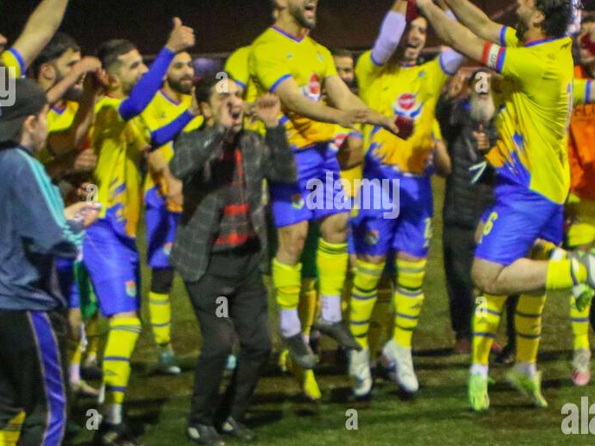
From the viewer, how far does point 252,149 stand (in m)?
7.60

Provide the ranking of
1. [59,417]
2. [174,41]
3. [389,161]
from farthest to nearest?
1. [389,161]
2. [174,41]
3. [59,417]

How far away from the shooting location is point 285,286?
328 inches

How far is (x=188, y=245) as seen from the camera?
291 inches

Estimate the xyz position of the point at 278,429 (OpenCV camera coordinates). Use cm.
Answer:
(-11, 118, 785)

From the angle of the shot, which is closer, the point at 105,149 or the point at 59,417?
the point at 59,417

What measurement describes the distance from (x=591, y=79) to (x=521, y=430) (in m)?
2.17

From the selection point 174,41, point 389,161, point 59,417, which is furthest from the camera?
point 389,161

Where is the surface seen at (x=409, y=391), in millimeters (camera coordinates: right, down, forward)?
(698, 1054, 8540)

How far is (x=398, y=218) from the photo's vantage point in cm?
868

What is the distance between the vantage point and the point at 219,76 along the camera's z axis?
760cm

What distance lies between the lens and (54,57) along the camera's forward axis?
24.6 feet

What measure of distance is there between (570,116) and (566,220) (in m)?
1.18

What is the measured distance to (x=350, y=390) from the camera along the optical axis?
880 centimetres

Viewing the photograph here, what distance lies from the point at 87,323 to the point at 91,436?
1.98 metres

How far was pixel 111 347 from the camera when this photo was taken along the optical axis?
24.6ft

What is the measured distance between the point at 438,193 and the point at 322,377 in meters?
14.3

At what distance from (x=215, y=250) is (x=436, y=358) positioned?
10.2 ft

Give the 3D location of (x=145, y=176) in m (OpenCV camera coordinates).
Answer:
(-0.95, -0.29, 8.64)

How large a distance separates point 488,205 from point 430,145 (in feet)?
5.84

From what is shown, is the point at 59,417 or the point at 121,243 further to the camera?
the point at 121,243

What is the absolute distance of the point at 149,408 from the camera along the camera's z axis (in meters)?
8.49

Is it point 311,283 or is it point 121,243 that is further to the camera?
point 311,283
